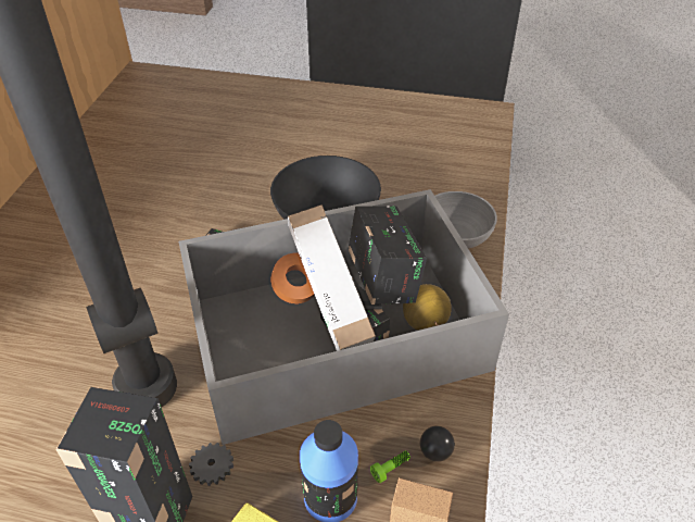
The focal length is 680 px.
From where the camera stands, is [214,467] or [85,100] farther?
[85,100]

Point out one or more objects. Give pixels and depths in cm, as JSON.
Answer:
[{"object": "bowl", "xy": [323, 185], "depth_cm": 119.4}, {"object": "bolt", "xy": [388, 467], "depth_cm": 81.9}, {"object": "box", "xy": [386, 255], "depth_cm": 86.8}, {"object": "gear", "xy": [214, 470], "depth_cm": 82.5}]

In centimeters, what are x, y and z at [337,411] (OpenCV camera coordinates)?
(-1.3, 19.7, 88.7)

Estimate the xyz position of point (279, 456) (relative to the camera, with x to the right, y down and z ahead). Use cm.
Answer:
(-8.5, 24.4, 84.7)

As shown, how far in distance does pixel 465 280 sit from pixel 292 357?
265 mm

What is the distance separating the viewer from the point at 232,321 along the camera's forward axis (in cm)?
99.8

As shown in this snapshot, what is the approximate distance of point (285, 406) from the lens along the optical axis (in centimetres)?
84.2

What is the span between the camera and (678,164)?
8.495 ft

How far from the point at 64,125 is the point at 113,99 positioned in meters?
0.94

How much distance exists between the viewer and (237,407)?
2.667 ft

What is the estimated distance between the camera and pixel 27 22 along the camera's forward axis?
48.4cm

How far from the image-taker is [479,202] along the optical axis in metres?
1.13

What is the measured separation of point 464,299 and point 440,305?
0.07m

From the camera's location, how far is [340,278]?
0.87 m

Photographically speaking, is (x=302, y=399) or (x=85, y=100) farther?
(x=85, y=100)

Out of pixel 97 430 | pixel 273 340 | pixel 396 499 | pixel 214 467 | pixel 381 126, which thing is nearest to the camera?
pixel 97 430

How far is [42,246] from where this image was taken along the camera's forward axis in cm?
111.7

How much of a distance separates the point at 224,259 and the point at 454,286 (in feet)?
1.11
